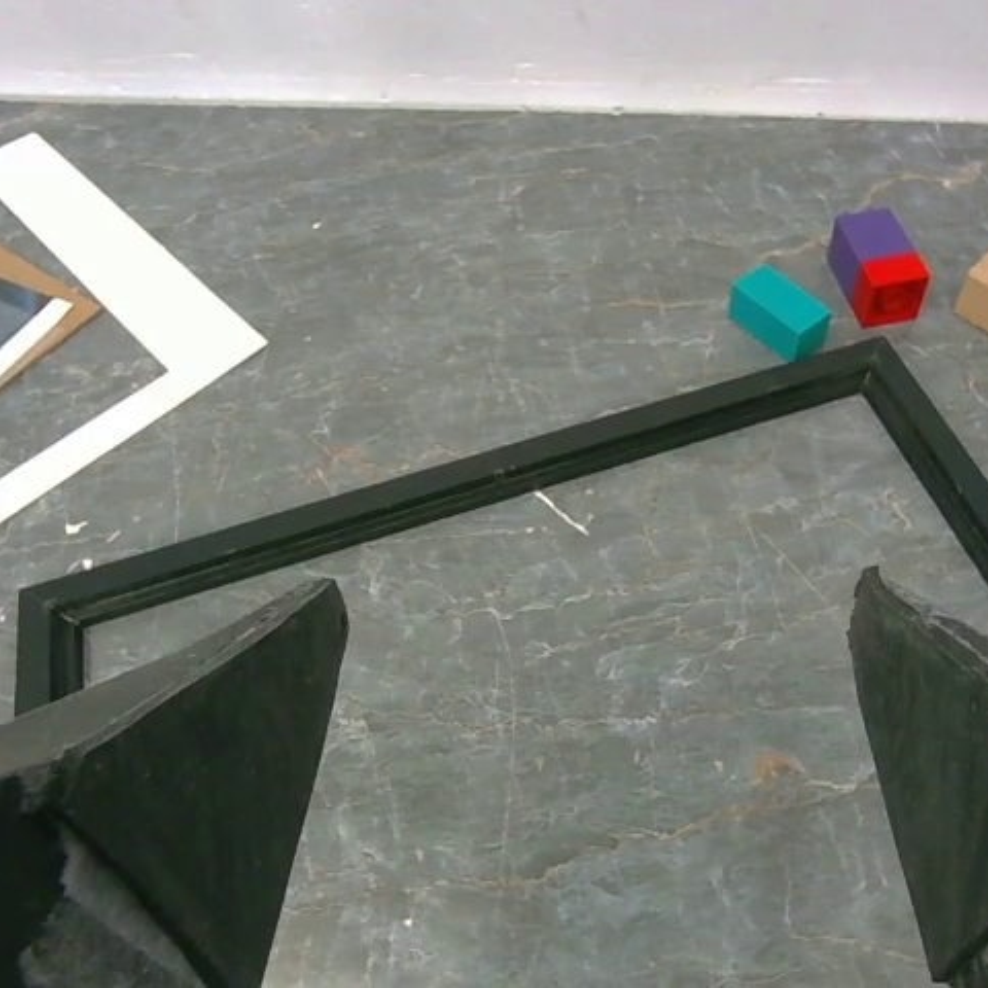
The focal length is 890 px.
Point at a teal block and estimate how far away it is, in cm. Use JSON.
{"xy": [779, 313], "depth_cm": 46.2}
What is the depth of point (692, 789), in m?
0.35
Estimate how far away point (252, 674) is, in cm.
11.0
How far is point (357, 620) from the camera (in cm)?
40.2
